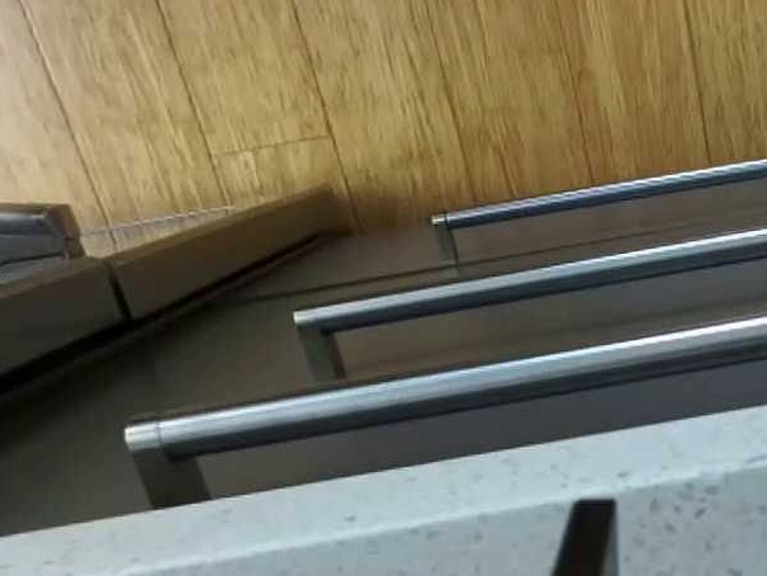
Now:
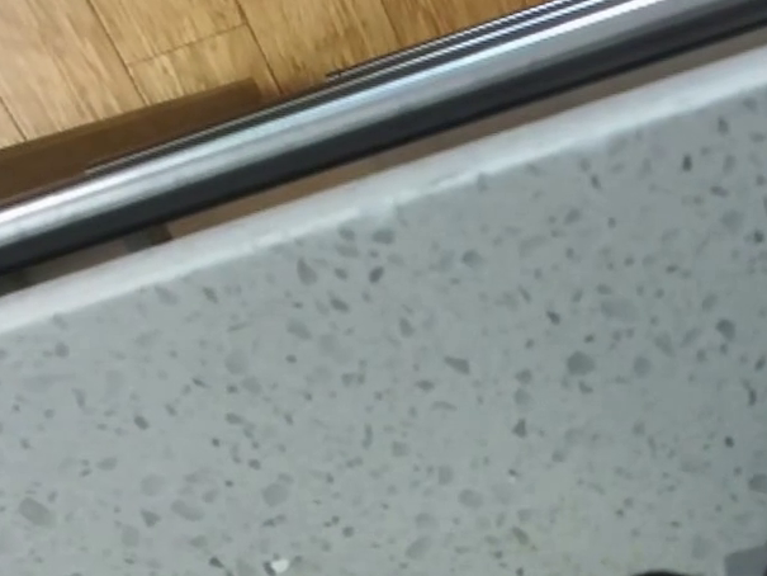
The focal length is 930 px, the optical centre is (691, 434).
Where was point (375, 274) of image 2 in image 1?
[699, 512]
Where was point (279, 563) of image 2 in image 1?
out of view
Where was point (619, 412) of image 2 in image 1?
out of view
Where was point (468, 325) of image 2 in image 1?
[749, 550]
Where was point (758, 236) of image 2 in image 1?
out of view
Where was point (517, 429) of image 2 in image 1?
out of view
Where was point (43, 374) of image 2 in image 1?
[460, 550]
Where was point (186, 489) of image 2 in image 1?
out of view
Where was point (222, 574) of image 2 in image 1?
out of view
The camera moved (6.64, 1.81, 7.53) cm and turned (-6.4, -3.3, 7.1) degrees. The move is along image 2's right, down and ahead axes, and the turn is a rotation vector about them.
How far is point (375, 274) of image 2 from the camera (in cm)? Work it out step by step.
Same point in image 1: (699, 512)
Lens distortion: small
Without the rotation = (699, 512) rotated by (6.4, 3.3, -7.1) degrees = (756, 403)
Shift in x = 756 - 375 = 381 px
Pixels from centre = 756 - 691 = 65 px
Depth = (focal length * move right - pixels from centre * move ahead) / shift = (930 * 6.64 - 65 * 7.53) / 381 = (6175.2 - 489.45) / 381 = 5685.75 / 381 = 14.9 cm
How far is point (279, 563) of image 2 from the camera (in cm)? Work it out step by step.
Same point in image 1: out of view, so can't triangulate
Depth ≈ 17.2 cm
